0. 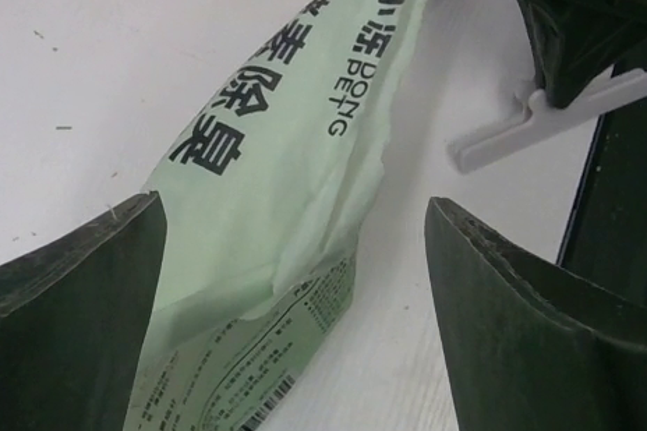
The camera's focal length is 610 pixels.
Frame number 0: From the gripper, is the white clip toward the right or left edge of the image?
right
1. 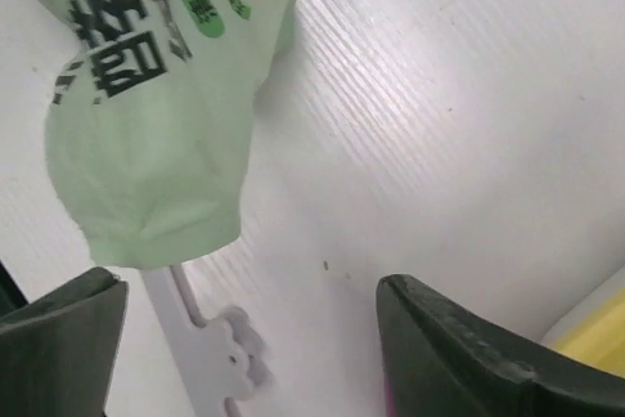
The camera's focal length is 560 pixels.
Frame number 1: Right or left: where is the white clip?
left
